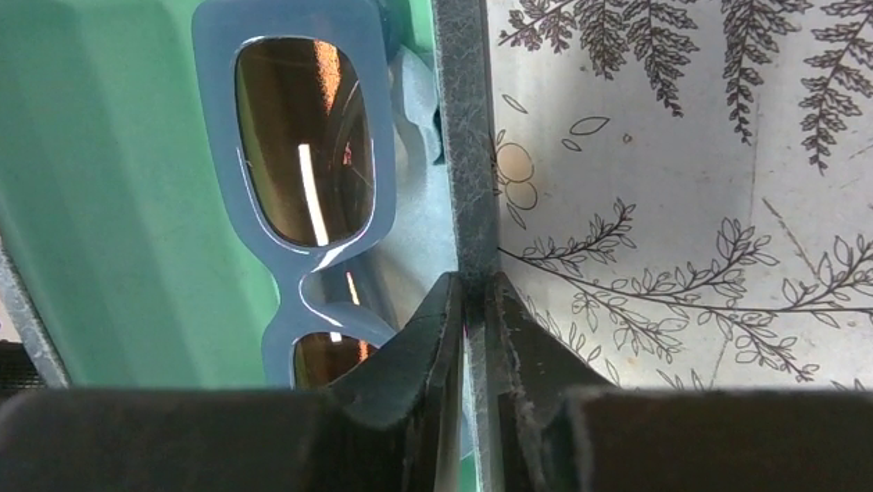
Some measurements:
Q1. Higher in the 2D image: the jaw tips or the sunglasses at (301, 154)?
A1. the sunglasses at (301, 154)

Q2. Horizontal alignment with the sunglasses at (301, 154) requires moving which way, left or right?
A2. left

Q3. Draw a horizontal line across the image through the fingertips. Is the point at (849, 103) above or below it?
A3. above

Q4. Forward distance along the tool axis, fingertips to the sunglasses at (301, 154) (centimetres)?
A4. 1.7

